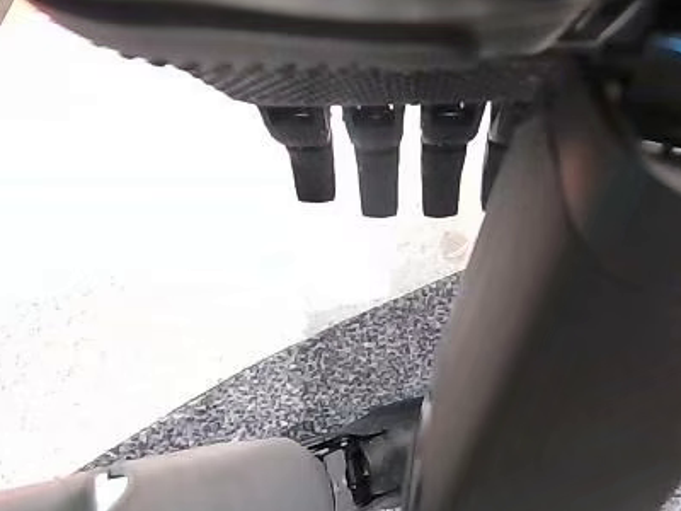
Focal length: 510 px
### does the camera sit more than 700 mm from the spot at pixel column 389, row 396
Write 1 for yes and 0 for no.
0

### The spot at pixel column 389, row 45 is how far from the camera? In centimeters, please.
That's 6.2 cm.

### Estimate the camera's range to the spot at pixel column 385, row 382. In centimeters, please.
It's 41.8 cm away.

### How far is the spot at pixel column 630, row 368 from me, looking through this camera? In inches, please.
Its depth is about 2.5 in.

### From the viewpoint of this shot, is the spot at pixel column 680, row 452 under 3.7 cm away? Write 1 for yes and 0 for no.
0

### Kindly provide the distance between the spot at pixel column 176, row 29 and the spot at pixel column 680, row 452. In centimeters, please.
It's about 8.7 cm.

